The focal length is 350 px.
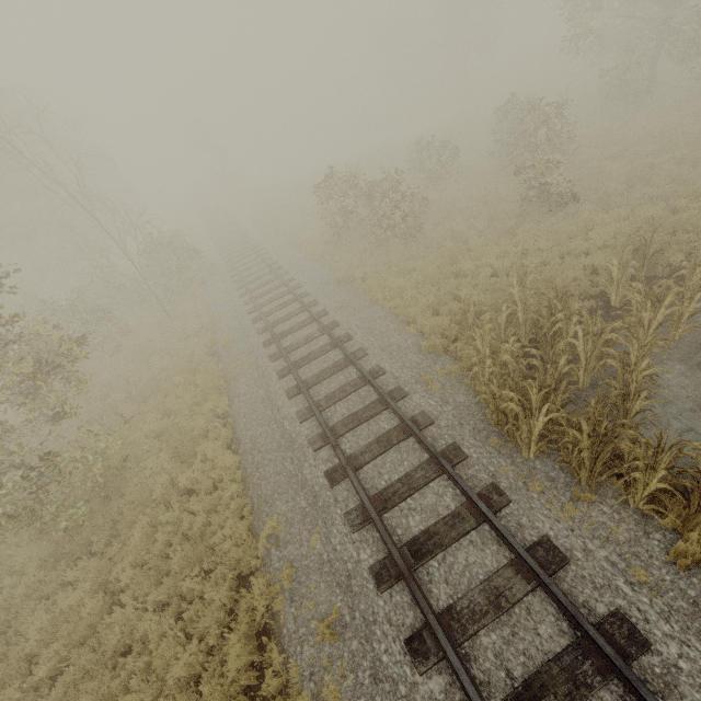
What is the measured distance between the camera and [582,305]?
9125 mm

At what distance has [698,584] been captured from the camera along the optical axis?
436cm

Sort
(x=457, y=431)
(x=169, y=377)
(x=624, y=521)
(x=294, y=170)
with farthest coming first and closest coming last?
1. (x=294, y=170)
2. (x=169, y=377)
3. (x=457, y=431)
4. (x=624, y=521)

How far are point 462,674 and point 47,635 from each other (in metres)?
7.93

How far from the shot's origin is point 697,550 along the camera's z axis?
441 cm

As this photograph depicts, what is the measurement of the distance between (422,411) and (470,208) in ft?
37.9

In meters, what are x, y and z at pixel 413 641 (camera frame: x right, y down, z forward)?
(0.84, 3.87, 4.66)

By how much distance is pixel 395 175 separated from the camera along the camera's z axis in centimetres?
1672

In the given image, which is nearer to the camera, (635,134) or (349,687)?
(349,687)

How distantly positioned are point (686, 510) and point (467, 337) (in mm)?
5511

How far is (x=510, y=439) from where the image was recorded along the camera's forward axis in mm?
6633

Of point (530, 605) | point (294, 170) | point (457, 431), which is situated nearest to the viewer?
point (530, 605)

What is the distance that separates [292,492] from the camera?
7293 mm

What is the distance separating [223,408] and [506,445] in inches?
309

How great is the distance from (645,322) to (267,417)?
890 cm

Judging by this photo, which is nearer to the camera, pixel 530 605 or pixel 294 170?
pixel 530 605

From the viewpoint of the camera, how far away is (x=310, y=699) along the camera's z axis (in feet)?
15.5

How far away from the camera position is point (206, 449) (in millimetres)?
9070

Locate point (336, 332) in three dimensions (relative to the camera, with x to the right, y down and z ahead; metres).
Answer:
(-0.44, -0.58, 11.16)

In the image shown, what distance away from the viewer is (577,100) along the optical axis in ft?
81.5

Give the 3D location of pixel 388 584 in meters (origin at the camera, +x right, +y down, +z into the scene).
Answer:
(0.57, 3.51, 5.26)

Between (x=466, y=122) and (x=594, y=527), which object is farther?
(x=466, y=122)
